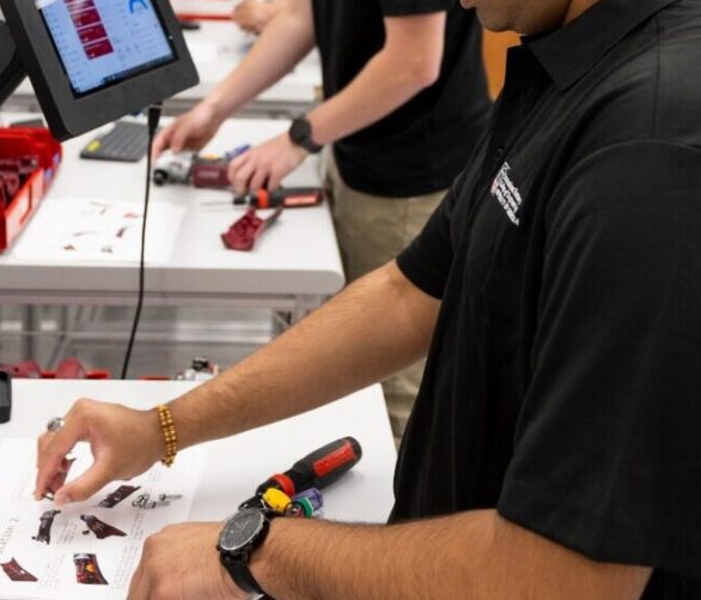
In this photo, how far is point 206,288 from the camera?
211cm

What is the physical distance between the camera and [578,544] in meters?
0.86

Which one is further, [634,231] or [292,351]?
[292,351]

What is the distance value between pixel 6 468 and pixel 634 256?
0.84m

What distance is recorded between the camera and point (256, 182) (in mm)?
2398

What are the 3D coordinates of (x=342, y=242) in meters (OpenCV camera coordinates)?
(-0.02, -0.12, 2.78)

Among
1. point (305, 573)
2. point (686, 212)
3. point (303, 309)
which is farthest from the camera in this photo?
point (303, 309)

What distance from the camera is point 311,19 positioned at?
2802 millimetres

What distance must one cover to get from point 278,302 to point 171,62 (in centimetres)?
41

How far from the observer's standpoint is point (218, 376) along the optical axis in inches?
56.5

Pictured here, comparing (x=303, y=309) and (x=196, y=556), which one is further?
(x=303, y=309)

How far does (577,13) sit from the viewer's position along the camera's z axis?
1061mm

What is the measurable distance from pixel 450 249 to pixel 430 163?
4.09 ft

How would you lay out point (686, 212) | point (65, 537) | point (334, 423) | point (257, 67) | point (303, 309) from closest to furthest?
point (686, 212)
point (65, 537)
point (334, 423)
point (303, 309)
point (257, 67)

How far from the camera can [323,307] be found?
57.9 inches

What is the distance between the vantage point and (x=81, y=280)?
2.06 meters

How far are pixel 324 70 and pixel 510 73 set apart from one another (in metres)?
1.60

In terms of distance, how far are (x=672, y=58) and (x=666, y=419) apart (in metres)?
0.26

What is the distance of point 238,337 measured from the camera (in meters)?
3.85

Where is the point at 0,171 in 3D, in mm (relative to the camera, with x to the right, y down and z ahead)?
(-587, -215, 2270)

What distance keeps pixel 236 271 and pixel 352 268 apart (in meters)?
0.72

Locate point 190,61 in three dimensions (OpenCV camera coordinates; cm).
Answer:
(-24, -36, 206)
